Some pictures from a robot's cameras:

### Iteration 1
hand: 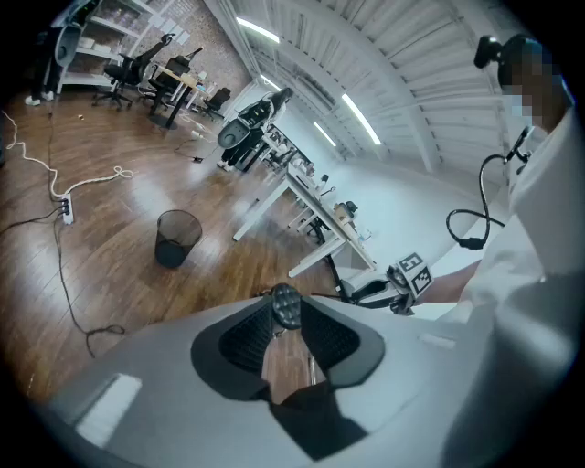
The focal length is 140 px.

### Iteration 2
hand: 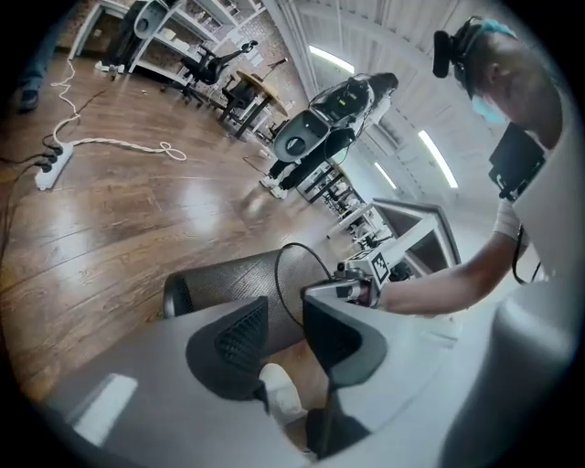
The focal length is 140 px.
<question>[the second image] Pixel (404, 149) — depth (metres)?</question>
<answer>I'd say 2.53 meters.</answer>
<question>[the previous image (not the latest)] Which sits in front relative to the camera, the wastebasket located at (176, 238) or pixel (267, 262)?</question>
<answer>Closer: the wastebasket located at (176, 238)</answer>
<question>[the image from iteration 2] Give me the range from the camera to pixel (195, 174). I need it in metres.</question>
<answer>Estimated at 0.55 meters.</answer>
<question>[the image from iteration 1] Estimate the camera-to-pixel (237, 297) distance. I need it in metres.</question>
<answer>Roughly 0.86 meters.</answer>
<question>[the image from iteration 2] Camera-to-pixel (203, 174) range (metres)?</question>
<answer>Somewhere near 0.60 meters.</answer>
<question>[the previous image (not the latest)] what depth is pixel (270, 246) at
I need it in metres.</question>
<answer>The camera is 1.52 meters from pixel (270, 246).</answer>
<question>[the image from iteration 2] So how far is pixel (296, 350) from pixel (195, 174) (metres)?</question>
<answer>Around 0.91 meters.</answer>
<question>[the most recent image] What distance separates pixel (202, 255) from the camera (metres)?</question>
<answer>Around 0.37 meters.</answer>
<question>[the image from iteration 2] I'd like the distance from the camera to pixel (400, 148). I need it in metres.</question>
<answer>2.59 meters.</answer>
